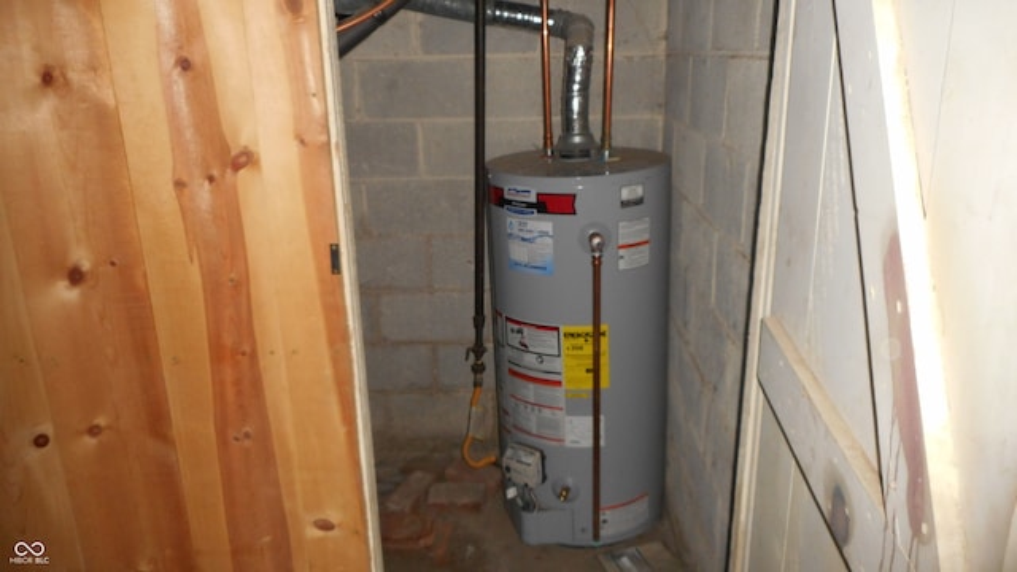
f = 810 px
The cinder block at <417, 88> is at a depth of 2.904 m.
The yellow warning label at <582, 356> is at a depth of 2.512 m.
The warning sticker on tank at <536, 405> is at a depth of 2.620 m.
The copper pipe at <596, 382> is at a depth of 2.523 m.
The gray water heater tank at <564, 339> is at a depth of 2.501 m.
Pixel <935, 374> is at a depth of 1.047 m.
